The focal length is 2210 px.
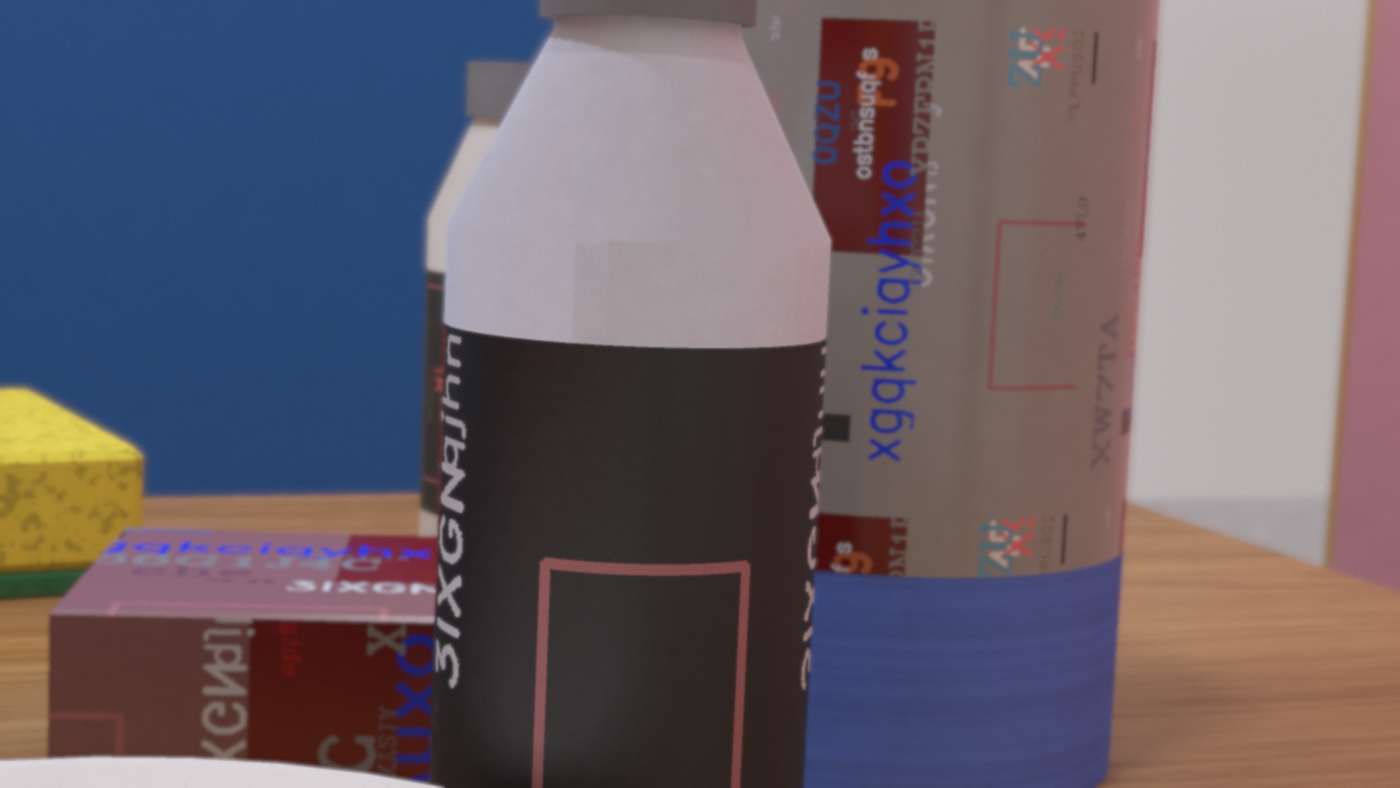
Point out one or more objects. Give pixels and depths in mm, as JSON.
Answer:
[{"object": "box", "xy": [249, 651], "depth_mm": 359}]

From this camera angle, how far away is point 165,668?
1.175 ft

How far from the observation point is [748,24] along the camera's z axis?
0.302 meters

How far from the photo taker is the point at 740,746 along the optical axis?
0.296 meters

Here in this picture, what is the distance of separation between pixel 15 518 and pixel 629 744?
243 millimetres

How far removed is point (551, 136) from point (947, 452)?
96 mm

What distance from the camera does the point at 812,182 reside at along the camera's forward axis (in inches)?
13.82

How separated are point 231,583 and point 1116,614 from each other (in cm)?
15.4

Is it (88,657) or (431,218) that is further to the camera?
(431,218)

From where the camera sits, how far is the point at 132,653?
35.7cm

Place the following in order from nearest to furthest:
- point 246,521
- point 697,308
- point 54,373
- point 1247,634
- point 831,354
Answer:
point 697,308
point 831,354
point 1247,634
point 246,521
point 54,373

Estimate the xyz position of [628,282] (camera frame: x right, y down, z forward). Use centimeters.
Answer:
(-0.9, -1.4, 28.3)

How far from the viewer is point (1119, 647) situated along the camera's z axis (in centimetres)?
49.1

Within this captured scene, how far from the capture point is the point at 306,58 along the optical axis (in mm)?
953

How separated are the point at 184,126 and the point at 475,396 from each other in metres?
0.682

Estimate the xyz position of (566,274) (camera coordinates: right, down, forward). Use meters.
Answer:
(-0.017, -0.015, 0.284)

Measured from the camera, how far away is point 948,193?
348 mm

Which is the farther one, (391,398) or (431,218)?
(391,398)
